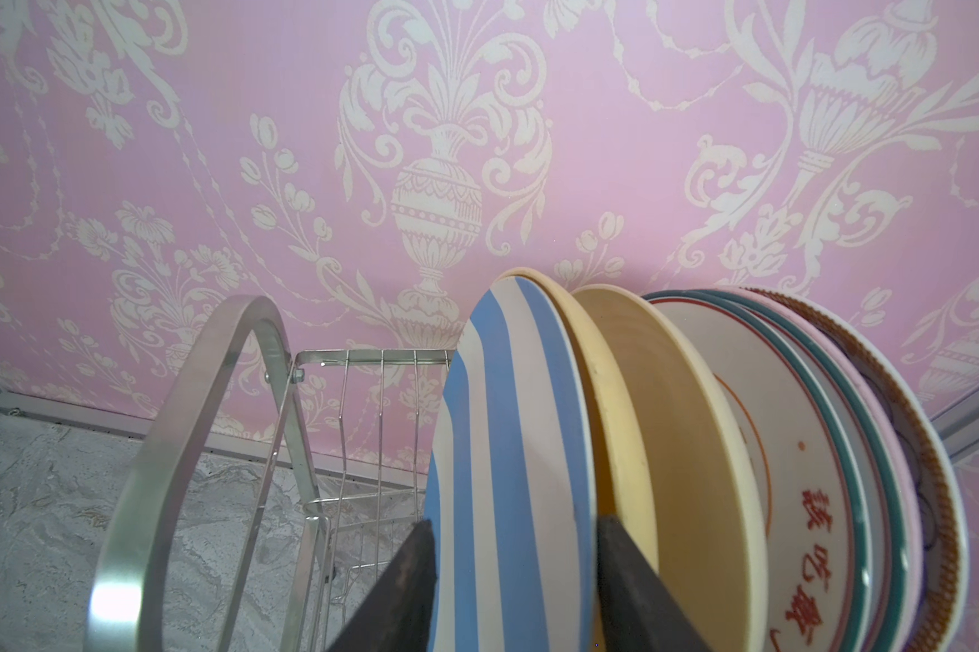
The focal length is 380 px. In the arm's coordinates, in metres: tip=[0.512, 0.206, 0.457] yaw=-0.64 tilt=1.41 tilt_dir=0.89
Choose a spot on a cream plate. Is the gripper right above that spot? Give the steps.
Cream plate: at (689, 439)
Where the gripper would land: (469, 638)
Gap right in the image ≈ 0.063 m
Gap up in the image ≈ 0.037 m
Image right, in the arm's axes = (cos(yaw), sin(yaw)) = (cos(-0.64), sin(-0.64)) = (0.802, -0.597)
Image up, in the arm's axes = (-sin(yaw), cos(yaw)) = (0.597, 0.802)
Move = gap right * image right + gap up * image up = 0.063 * (0.802, -0.597) + 0.037 * (0.597, 0.802) = (0.073, -0.008) m
New position = tip + move = (0.512, 0.206) + (0.073, -0.008) = (0.585, 0.198) m
Distance to move = sqrt(0.073^2 + (-0.008)^2) = 0.073 m
Lined up (within 0.02 m)? 0.073 >= 0.02, so no
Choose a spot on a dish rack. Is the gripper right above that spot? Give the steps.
Dish rack: at (151, 472)
Where the gripper would land: (469, 638)
Gap right in the image ≈ -0.106 m
Gap up in the image ≈ 0.022 m
Image right, in the arm's axes = (cos(yaw), sin(yaw)) = (cos(-0.64), sin(-0.64)) = (0.802, -0.597)
Image up, in the arm's axes = (-sin(yaw), cos(yaw)) = (0.597, 0.802)
Move = gap right * image right + gap up * image up = -0.106 * (0.802, -0.597) + 0.022 * (0.597, 0.802) = (-0.072, 0.081) m
New position = tip + move = (0.512, 0.206) + (-0.072, 0.081) = (0.440, 0.287) m
Distance to move = sqrt((-0.072)^2 + 0.081^2) = 0.108 m
Lined up (within 0.02 m)? 0.108 >= 0.02, so no
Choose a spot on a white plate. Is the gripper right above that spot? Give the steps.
White plate: at (799, 507)
Where the gripper would land: (469, 638)
Gap right in the image ≈ 0.121 m
Gap up in the image ≈ 0.032 m
Image right, in the arm's axes = (cos(yaw), sin(yaw)) = (cos(-0.64), sin(-0.64)) = (0.802, -0.597)
Image up, in the arm's axes = (-sin(yaw), cos(yaw)) = (0.597, 0.802)
Move = gap right * image right + gap up * image up = 0.121 * (0.802, -0.597) + 0.032 * (0.597, 0.802) = (0.116, -0.047) m
New position = tip + move = (0.512, 0.206) + (0.116, -0.047) = (0.628, 0.159) m
Distance to move = sqrt(0.116^2 + (-0.047)^2) = 0.125 m
Lined up (within 0.02 m)? 0.125 >= 0.02, so no
